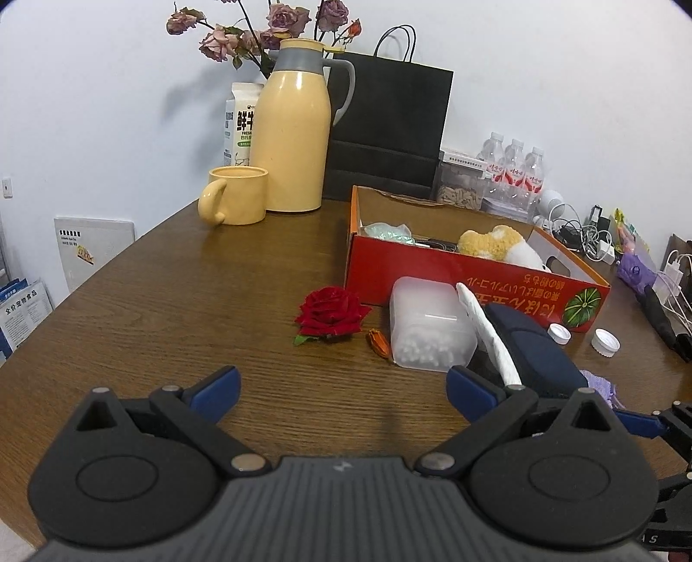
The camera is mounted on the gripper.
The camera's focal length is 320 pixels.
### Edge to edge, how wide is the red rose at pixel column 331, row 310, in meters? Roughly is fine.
It measures about 0.05m.

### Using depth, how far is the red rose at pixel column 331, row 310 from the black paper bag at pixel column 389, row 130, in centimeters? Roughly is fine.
About 50cm apart.

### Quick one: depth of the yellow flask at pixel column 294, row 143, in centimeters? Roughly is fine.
49cm.

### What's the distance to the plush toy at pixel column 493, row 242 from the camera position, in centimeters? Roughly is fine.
That's 40cm.

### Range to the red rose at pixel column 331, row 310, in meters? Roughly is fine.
That's 0.25m.

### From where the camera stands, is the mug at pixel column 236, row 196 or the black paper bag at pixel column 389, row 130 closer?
the mug

